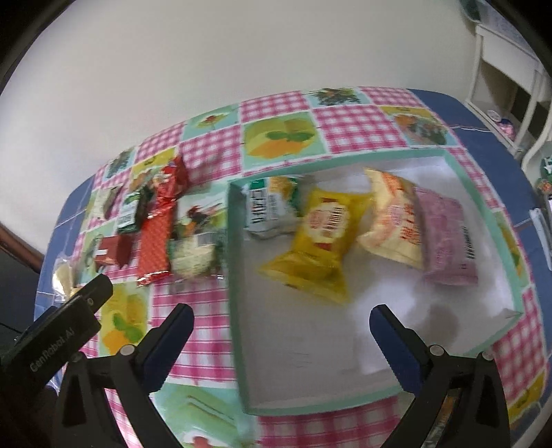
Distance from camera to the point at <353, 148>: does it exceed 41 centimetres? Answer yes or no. no
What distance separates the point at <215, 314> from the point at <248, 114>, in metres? 0.334 metres
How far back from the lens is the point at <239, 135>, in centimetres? 31.0 centimetres
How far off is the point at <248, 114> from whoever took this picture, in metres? 0.334 metres
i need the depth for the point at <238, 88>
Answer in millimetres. 338 millimetres
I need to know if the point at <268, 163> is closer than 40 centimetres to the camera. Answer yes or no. yes
